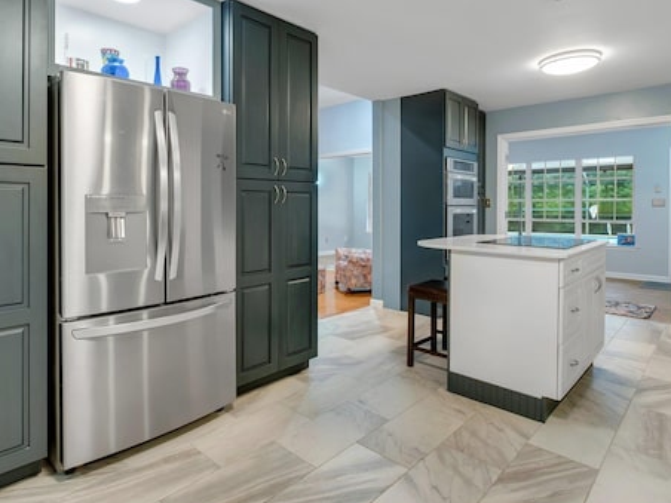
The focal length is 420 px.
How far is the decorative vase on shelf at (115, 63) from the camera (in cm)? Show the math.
Opposite edges: (114, 48), (114, 77)
True size ~ 14.6 cm
Apparent size = 77 - 48 = 29 px
Distance from the camera = focal length * true size / apparent size = 420 * 14.6 / 29 = 211.4 cm
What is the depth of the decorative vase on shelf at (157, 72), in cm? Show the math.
Opposite edges: (157, 54), (157, 86)
True size ~ 17.5 cm
Apparent size = 86 - 54 = 32 px
Distance from the camera = focal length * true size / apparent size = 420 * 17.5 / 32 = 229.7 cm
